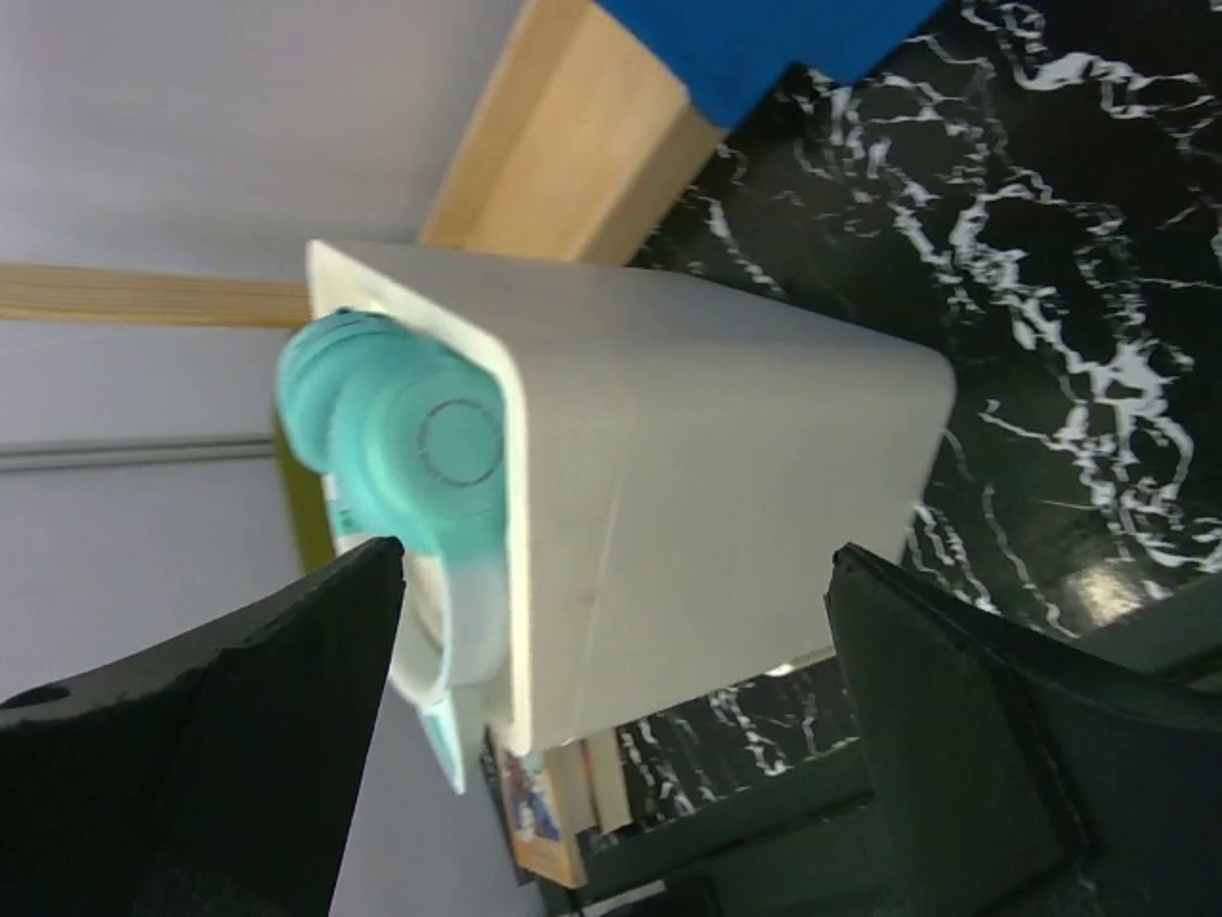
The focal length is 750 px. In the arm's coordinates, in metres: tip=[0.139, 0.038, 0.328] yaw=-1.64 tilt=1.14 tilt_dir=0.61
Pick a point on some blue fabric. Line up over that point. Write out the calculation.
Blue fabric: pixel (728, 48)
Spot straight below the gripper: (1181, 469)
Error right in the picture ≈ -0.229 m
Error up in the picture ≈ 0.254 m
Picture right, in the arm's axes = (cos(yaw), sin(yaw)) = (cos(-1.64), sin(-1.64)) = (-0.069, -0.998)
Picture up, in the arm's axes = (-sin(yaw), cos(yaw)) = (0.998, -0.069)
Move = error right × picture right + error up × picture up = -0.229 × (-0.069, -0.998) + 0.254 × (0.998, -0.069) = (0.269, 0.211) m
Target = tip + move = (0.139, 0.038) + (0.269, 0.211) = (0.408, 0.249) m
Distance to move = √(0.269² + 0.211²) = 0.342 m
Lined up before moving (within 0.02 m)? 0.342 ≥ 0.02, so no
